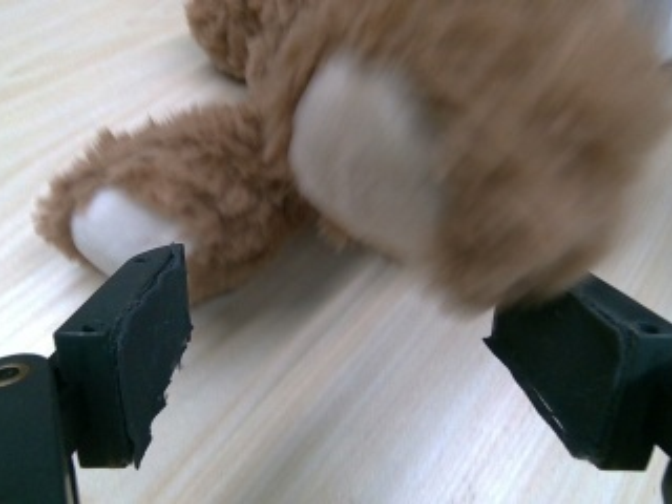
I need the actual distance from the spot at [45, 473] to the spot at [526, 135], not the on-screen one. [inches]
3.0 inches

I need the actual distance from the spot at [215, 192] to the spot at [47, 309], not the on-screen one. [inches]
3.3 inches

I need the actual distance from the spot at [484, 444] to the spot at [253, 269], not the on-screen one. [inches]
4.3 inches

Is the spot at [253, 269] nearer than 10 inches to the camera or not? Yes or no?
Yes

How much farther into the scene does the spot at [215, 192] lie than the spot at [45, 473] in inches?
3.9 inches

Between the spot at [47, 309] and the spot at [526, 135], which is at greater depth?
The spot at [47, 309]

